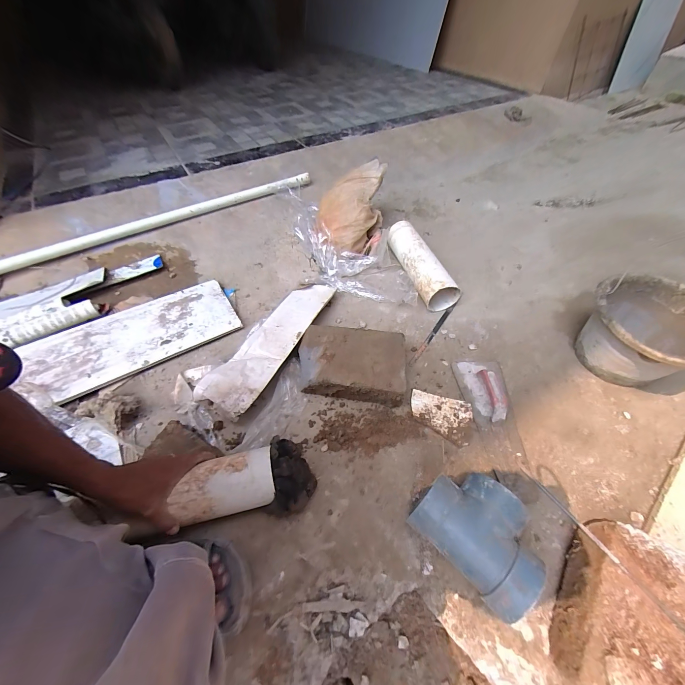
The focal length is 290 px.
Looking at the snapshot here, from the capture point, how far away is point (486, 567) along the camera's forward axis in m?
0.385

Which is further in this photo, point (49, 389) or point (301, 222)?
point (301, 222)

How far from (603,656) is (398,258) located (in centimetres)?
82.8

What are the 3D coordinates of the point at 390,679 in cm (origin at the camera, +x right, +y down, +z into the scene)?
(8.2, 57.3, 49.0)

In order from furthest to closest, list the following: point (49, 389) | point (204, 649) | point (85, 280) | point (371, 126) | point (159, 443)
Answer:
point (371, 126) → point (85, 280) → point (49, 389) → point (159, 443) → point (204, 649)

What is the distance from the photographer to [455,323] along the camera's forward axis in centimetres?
75.6

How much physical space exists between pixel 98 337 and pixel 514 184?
1567 millimetres

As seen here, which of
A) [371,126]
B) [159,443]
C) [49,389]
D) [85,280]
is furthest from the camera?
[371,126]

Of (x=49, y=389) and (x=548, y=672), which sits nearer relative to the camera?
(x=548, y=672)

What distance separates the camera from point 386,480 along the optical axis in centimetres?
52.2

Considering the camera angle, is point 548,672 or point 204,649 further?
point 548,672

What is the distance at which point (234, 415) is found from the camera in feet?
1.775

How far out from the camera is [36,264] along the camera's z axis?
0.842m

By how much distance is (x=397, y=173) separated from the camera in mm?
1256

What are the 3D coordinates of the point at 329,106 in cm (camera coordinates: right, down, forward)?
(-7.4, -133.8, 163.3)

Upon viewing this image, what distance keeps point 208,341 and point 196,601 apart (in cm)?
60.6

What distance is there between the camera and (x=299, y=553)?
0.458 metres

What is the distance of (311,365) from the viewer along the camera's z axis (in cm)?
59.8

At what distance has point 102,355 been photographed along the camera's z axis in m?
0.662

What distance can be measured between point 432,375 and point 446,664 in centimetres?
50.5

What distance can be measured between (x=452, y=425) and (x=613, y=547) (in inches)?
10.20

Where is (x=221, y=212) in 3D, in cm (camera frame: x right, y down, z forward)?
(-41.3, -44.5, 98.6)

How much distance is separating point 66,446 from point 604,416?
920mm
